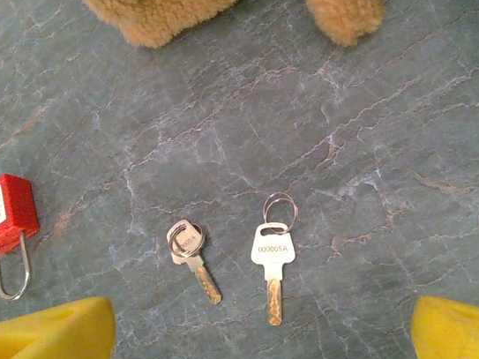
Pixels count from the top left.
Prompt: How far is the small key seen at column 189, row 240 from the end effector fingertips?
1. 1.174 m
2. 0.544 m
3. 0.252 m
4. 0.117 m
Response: 4. 0.117 m

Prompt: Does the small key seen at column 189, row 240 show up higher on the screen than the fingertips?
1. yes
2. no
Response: 1. yes

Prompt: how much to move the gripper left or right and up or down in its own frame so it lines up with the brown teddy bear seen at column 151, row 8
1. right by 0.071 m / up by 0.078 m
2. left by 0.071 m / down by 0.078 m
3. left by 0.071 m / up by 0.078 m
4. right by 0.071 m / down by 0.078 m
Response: 3. left by 0.071 m / up by 0.078 m

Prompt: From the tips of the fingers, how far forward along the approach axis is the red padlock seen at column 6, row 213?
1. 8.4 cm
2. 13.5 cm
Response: 2. 13.5 cm

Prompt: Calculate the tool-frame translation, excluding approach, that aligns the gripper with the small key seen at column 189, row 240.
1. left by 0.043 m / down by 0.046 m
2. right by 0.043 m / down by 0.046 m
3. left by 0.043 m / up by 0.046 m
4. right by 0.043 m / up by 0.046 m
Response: 1. left by 0.043 m / down by 0.046 m

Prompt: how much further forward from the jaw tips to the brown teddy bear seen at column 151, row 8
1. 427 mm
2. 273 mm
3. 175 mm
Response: 3. 175 mm

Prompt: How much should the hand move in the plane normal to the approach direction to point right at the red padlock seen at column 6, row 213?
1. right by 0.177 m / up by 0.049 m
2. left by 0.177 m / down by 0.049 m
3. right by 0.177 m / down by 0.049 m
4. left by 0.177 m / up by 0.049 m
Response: 2. left by 0.177 m / down by 0.049 m

